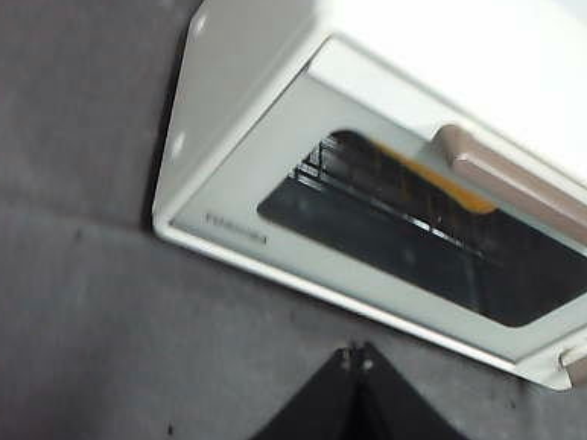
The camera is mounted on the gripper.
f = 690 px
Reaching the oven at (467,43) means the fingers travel 5.7 centimetres to the right, 3.4 centimetres up and 26.8 centimetres forward.
